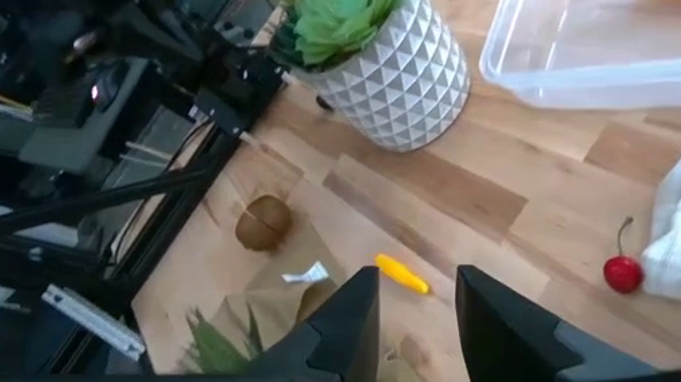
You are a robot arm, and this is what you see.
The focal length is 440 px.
Lining the jaws up with the tupperware requires a translation of 0.169 m to the right and 0.057 m up.
The remaining forward travel before the fingers are even with the tupperware is 0.289 m.
The forward offset of the red cherry at (621, 269) from the gripper's fingertips along the gripper's axis is 0.139 m.
Relative to the end effector, the red cherry at (621, 269) falls on the right.
